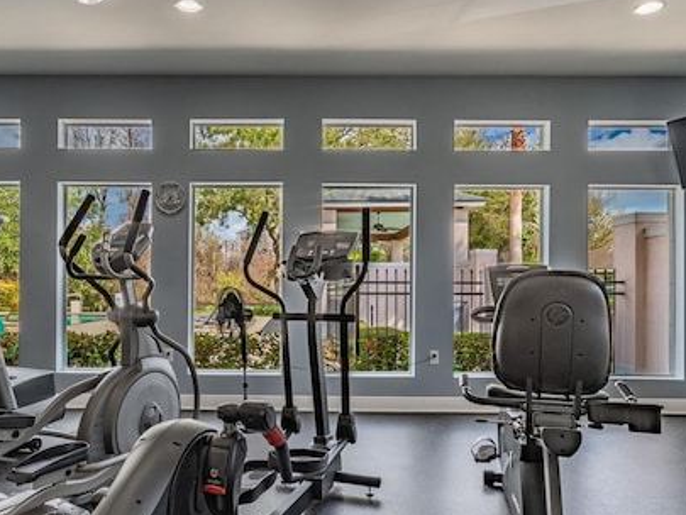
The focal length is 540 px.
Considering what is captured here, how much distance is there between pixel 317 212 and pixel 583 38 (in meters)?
2.72

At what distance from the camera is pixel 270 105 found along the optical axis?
217 inches

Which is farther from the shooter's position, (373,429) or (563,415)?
(373,429)

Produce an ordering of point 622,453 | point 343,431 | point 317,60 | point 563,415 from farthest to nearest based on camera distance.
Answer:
point 317,60
point 622,453
point 343,431
point 563,415

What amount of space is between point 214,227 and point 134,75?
5.64 ft

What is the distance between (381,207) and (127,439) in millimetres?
3622

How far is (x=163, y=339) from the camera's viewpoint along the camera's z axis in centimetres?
302

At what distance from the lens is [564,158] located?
5692 millimetres

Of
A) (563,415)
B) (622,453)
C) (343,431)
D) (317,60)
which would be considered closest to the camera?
(563,415)

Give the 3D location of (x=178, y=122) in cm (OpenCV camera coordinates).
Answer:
(-168, -136, 543)

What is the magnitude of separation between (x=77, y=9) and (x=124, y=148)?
1.56 metres

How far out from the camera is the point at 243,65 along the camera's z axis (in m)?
5.21

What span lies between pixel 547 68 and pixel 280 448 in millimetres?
4810

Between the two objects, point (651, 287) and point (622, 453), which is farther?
point (651, 287)

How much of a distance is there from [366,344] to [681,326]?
10.2ft

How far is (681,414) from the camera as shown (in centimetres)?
555

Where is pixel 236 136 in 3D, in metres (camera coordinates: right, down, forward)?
(-1.12, -1.24, 5.58)

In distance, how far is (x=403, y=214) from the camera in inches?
224

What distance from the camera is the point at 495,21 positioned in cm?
450

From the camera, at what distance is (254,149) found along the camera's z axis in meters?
5.49

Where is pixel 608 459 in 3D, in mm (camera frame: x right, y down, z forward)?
(1885, 1458, 4025)

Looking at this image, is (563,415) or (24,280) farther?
(24,280)

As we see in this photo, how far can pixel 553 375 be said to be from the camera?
224 centimetres
